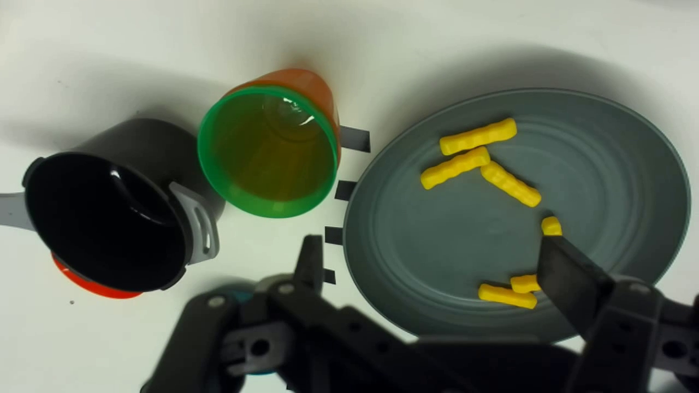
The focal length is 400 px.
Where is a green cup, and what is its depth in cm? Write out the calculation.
Position in the image: (284, 208)
Endpoints: (252, 81), (291, 216)
Size in pixels = sqrt((291 - 252)^2 + (216 - 81)^2) = 141 px
True size: about 8.4 cm
Distance = focal length * true size / size in pixels = 400 * 8.4 / 141 = 23.8 cm
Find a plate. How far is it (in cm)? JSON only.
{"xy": [464, 234], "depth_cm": 34.3}
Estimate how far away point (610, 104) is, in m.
0.23
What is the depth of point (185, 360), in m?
0.09
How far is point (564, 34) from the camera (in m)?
0.26
